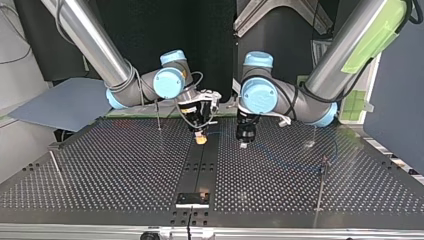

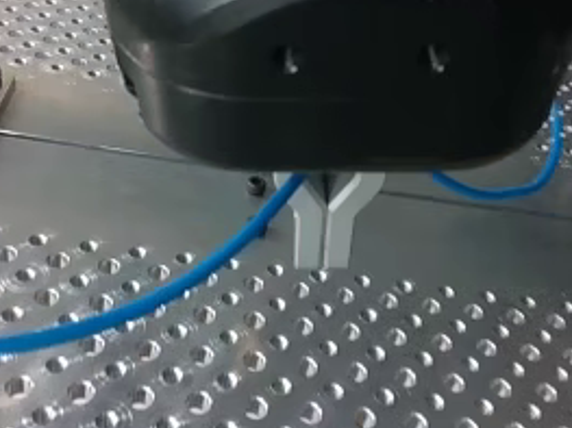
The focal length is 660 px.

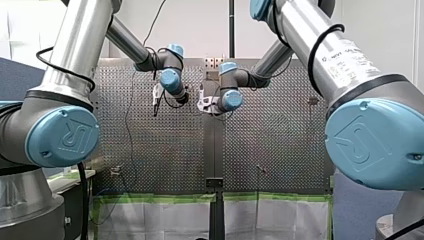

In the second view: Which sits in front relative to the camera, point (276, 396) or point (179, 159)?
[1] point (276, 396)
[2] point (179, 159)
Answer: 1
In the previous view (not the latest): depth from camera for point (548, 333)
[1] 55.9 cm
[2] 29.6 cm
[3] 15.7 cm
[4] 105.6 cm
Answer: 2
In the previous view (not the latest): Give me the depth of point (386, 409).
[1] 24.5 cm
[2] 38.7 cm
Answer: 1
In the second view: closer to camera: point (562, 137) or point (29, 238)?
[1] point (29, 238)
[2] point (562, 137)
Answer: 1
